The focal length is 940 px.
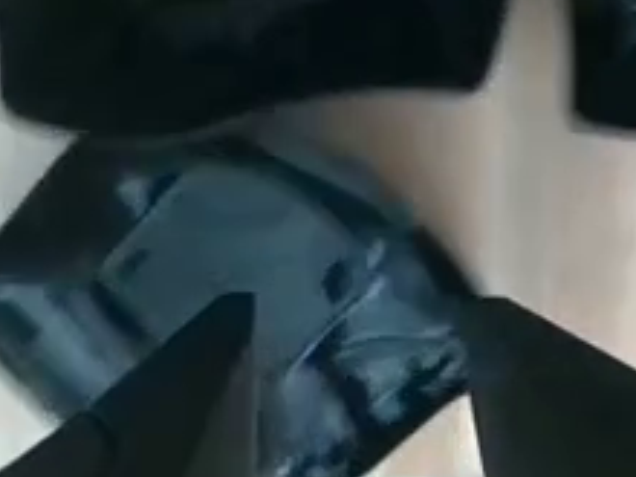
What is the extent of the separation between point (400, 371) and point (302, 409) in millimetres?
21

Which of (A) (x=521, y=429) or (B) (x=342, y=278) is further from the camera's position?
(B) (x=342, y=278)

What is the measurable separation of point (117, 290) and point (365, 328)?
0.05 meters

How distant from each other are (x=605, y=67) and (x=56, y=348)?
0.382 feet

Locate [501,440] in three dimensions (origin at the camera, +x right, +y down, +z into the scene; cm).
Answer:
(1.8, 2.0, 9.5)

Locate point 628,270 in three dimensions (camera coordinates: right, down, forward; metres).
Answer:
(0.065, 0.006, 0.202)

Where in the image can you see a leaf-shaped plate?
(186,304)

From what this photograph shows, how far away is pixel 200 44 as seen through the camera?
0.546 ft

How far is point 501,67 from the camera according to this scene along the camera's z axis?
18.4 cm

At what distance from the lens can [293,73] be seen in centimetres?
16.8

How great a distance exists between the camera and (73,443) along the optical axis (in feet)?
0.23

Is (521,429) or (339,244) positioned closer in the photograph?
(521,429)

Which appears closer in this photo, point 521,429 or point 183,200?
point 521,429

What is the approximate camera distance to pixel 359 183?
184 millimetres

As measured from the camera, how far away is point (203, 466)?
71mm

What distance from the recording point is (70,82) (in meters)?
0.17

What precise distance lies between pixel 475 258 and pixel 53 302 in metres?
0.09

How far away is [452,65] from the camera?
0.17 meters
